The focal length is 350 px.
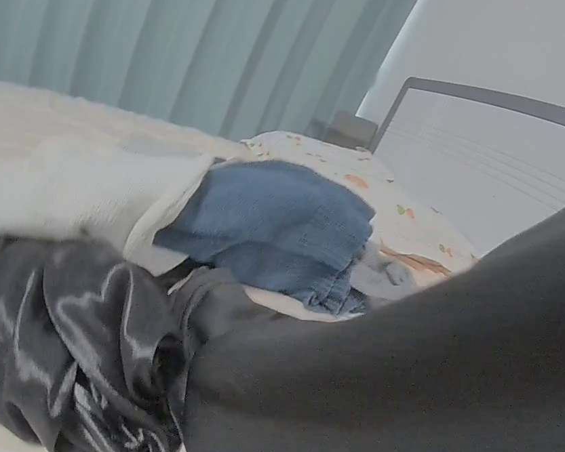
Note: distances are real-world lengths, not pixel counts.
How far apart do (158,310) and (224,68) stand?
1390mm

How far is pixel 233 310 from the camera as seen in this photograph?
0.180m

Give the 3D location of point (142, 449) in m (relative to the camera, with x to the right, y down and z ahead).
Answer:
(-0.066, 0.096, 0.132)

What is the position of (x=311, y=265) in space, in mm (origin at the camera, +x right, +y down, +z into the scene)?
(27, 37, 329)

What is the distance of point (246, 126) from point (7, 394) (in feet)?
4.882

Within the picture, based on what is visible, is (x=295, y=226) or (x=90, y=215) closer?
(x=90, y=215)

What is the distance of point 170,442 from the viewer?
0.146 m

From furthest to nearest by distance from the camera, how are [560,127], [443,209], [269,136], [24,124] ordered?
[269,136], [443,209], [560,127], [24,124]

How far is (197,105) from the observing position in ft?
4.628

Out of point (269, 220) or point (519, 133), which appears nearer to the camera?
point (269, 220)

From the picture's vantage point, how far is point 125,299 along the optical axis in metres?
0.155

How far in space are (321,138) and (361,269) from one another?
4.282 feet

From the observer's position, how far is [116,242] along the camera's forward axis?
0.727 ft

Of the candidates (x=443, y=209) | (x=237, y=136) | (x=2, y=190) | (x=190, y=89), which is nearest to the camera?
(x=2, y=190)

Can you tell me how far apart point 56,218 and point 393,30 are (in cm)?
162.0

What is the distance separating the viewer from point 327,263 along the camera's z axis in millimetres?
330

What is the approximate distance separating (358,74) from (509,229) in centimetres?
110.1

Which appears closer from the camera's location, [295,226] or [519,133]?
[295,226]

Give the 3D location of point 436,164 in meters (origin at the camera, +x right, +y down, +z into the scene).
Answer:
(0.418, -0.185, 0.941)

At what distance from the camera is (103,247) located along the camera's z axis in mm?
180

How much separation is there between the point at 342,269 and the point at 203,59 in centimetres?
127.5

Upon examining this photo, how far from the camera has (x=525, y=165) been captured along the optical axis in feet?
2.216

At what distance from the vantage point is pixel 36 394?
11.9 centimetres
